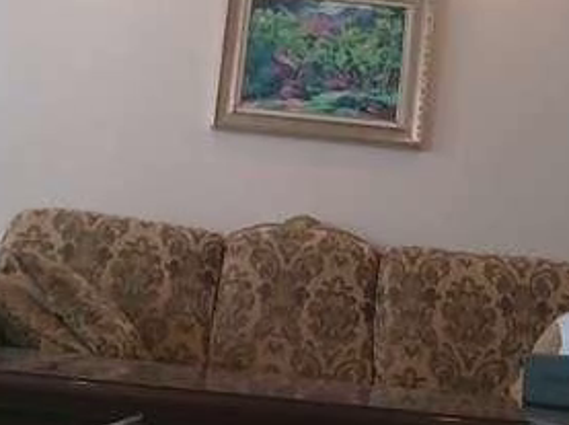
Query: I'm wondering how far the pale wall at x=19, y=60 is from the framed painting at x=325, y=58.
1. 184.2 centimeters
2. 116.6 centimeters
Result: 2
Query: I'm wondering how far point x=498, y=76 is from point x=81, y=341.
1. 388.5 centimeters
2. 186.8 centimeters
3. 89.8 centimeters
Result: 2
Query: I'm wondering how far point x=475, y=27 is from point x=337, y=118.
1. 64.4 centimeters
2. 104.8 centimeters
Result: 1
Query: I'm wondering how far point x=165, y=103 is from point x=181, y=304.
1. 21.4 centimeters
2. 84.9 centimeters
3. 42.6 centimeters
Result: 2
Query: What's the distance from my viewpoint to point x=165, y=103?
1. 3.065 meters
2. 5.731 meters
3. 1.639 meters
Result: 1
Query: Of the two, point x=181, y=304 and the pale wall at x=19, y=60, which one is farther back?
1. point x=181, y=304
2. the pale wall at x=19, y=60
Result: 2
